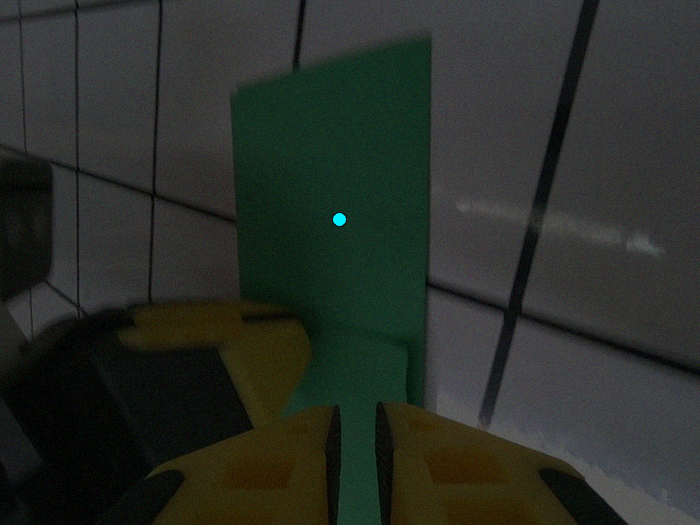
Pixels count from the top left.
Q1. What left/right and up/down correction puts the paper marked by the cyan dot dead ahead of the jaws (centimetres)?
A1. 0.6 cm to the left, then 1.7 cm up

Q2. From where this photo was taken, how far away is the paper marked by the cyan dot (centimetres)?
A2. about 16.1 cm

